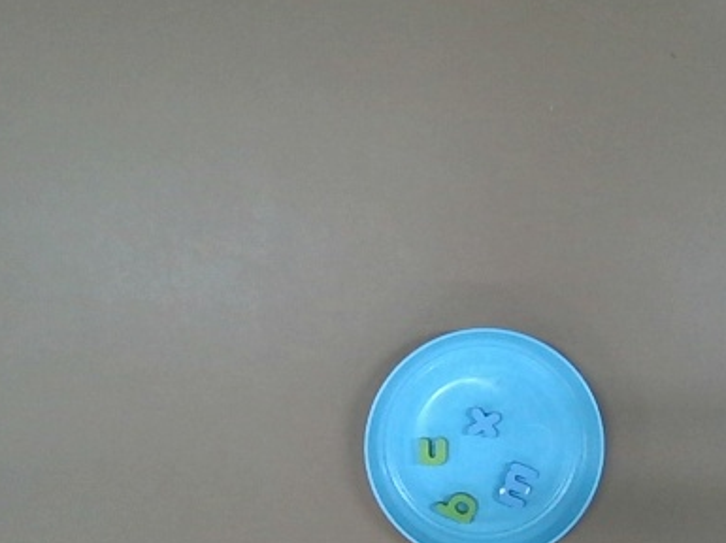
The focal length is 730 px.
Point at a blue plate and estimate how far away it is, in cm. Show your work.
Location: (483, 430)
Opposite edges: (401, 531), (569, 363)
Apparent size = sqrt((569 - 401)^2 + (531 - 363)^2) = 238 px
True size ≈ 20.0 cm
Depth = focal length * true size / apparent size = 730 * 20.0 / 238 = 61.3 cm
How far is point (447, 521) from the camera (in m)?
0.633
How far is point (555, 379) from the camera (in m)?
0.621
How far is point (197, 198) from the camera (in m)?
0.619
